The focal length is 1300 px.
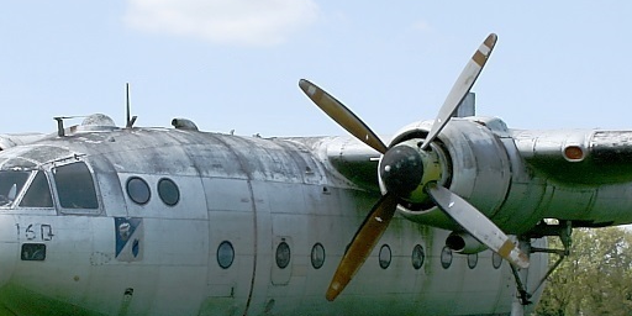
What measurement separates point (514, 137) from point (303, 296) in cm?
353

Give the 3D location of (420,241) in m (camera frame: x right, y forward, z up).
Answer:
(1.54, 19.11, -1.23)

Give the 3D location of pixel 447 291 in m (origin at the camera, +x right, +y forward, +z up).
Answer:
(2.04, 19.99, -2.08)

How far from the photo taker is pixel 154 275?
1492 cm

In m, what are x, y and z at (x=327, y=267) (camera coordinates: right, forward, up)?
(0.16, 17.29, -1.46)

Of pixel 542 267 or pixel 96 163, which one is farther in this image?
pixel 542 267

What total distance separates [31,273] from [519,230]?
698 centimetres

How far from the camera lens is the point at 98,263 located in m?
14.4

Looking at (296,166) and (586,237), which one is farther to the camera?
(586,237)

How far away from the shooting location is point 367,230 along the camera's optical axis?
16.6 meters

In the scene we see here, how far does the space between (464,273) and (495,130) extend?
3.73m

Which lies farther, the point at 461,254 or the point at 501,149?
the point at 461,254

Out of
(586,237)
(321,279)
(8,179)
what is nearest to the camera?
(8,179)

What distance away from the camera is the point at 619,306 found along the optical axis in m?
51.7

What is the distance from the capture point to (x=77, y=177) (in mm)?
14684

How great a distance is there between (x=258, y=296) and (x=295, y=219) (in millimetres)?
1185

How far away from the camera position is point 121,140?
15832mm

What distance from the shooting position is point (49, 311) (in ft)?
47.5

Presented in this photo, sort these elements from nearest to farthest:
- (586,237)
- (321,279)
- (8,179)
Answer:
(8,179)
(321,279)
(586,237)

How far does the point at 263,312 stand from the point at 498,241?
3.13 m

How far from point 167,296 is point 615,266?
3907 cm

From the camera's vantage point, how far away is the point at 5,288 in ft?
46.4

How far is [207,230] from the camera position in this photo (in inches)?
608
